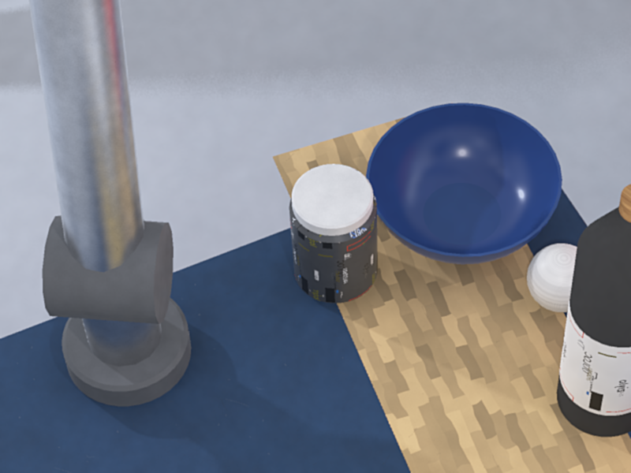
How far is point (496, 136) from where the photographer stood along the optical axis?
180.9 cm

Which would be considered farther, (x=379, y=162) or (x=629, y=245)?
(x=379, y=162)

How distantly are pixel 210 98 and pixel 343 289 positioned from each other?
1.125m

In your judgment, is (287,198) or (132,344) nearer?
(132,344)

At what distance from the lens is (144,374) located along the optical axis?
165.8cm

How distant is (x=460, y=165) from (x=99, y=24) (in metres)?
0.552

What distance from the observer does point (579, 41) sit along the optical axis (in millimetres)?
2829

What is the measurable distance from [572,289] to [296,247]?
30.0 cm

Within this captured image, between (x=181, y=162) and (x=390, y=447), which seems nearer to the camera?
(x=390, y=447)

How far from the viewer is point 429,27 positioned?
2859mm

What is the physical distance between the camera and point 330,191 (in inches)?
65.36

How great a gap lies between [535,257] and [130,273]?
40.6cm

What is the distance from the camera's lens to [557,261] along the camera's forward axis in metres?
1.677

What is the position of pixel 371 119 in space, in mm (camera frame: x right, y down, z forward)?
(88, -184, 2749)

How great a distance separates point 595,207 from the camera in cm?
263.1

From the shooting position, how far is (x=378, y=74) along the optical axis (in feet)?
9.200

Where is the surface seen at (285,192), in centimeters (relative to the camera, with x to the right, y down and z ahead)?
(-4.6, -6.7, 267.0)

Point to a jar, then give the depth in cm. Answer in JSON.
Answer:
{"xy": [334, 233], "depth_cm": 164.3}
